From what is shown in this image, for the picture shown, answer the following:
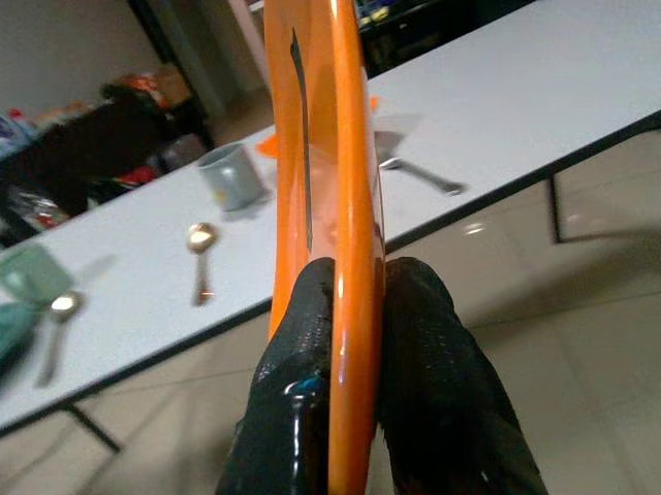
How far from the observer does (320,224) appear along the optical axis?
148 mm

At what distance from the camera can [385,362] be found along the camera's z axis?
6.5 centimetres

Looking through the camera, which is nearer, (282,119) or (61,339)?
(282,119)

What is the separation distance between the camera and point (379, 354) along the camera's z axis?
0.065 metres

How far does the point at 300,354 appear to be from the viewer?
2.54 inches

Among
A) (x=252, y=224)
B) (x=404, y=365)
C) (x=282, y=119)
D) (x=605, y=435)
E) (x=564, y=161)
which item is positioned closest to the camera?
(x=404, y=365)

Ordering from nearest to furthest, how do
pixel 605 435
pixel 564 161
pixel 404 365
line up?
pixel 404 365 < pixel 564 161 < pixel 605 435

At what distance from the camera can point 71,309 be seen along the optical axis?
54.6 centimetres

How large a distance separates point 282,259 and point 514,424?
0.165 metres

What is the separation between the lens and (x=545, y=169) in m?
0.397

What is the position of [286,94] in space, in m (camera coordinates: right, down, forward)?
(-0.019, -0.065, 0.183)

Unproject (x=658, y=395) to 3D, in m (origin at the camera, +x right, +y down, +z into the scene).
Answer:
(0.649, 0.303, 0.823)

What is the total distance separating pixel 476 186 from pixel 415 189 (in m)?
0.068

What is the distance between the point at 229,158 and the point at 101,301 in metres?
0.253

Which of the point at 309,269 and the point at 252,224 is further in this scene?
the point at 252,224

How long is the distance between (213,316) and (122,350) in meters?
0.109

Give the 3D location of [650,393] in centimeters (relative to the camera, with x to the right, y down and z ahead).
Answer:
(63.8, 30.2, 83.0)

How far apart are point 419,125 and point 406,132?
0.91 inches

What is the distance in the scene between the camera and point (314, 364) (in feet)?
0.205

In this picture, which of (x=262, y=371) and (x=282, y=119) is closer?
(x=262, y=371)

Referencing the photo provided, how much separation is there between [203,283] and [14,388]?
0.741 feet

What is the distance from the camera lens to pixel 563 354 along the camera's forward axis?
94.9 centimetres

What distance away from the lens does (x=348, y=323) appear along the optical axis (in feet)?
0.199
